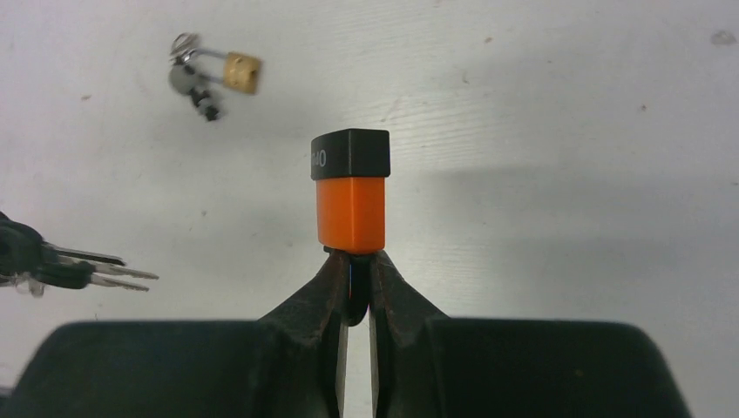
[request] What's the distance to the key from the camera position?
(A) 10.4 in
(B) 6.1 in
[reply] (B)
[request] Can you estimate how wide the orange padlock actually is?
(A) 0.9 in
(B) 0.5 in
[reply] (A)
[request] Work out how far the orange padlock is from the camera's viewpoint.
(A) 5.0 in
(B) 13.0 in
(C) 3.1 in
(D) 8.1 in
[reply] (A)
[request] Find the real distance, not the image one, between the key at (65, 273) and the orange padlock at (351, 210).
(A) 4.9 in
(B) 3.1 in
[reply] (A)
